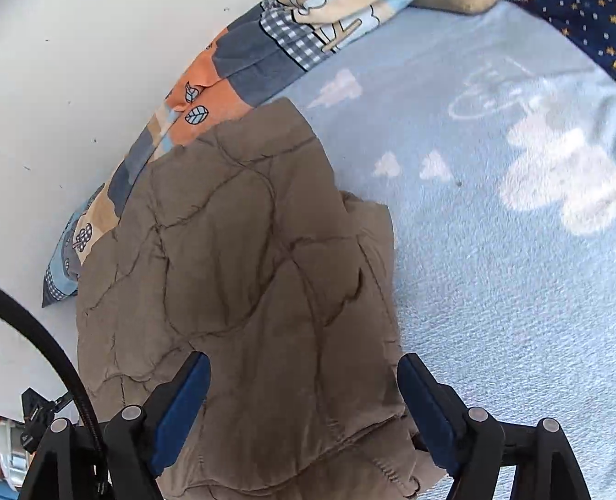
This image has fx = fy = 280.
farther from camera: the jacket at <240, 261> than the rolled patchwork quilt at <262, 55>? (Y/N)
N
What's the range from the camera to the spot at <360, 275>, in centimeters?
14.4
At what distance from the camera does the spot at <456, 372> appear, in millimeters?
151
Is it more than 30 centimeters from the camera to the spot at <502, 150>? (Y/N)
N
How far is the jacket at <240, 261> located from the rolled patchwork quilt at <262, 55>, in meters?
0.440
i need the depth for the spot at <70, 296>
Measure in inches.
33.6
